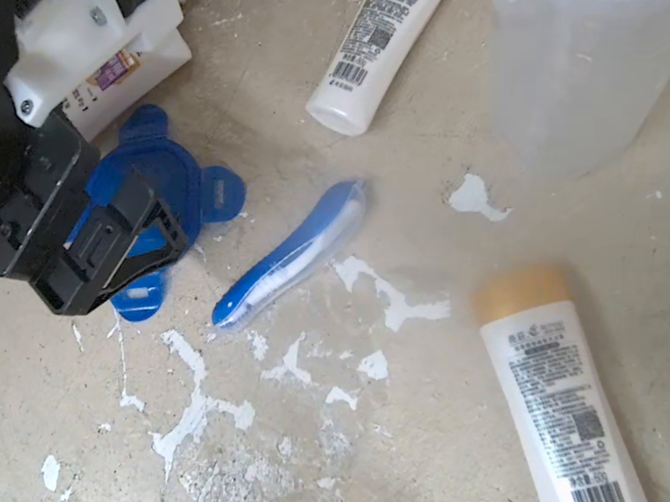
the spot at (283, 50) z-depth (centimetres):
37.3
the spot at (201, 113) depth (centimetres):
37.2
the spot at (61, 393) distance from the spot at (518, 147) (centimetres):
28.5
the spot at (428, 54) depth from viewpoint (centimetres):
35.3
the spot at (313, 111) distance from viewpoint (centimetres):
33.9
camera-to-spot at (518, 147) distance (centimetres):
31.5
